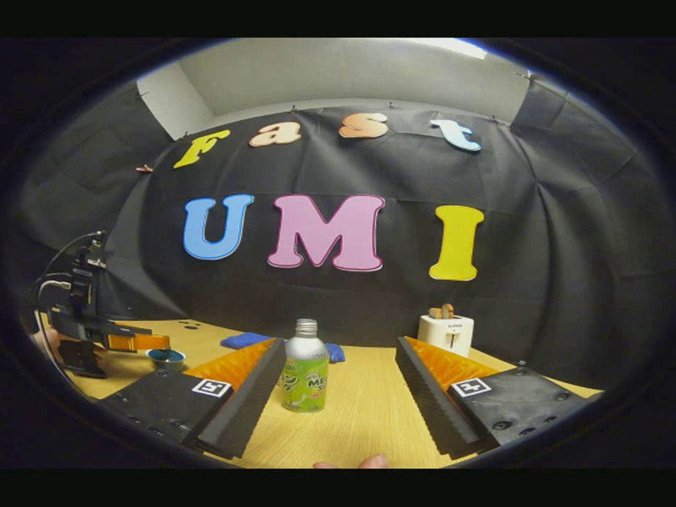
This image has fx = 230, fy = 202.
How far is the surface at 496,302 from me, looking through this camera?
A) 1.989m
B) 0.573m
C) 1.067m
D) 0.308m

B) 0.573m

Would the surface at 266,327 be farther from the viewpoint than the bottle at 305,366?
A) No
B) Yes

B) Yes

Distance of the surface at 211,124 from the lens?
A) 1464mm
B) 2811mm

A) 1464mm

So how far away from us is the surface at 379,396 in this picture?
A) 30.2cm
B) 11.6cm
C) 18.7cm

A) 30.2cm

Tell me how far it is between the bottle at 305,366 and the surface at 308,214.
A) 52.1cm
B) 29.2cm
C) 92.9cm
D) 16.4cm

A) 52.1cm

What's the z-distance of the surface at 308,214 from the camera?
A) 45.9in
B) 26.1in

B) 26.1in

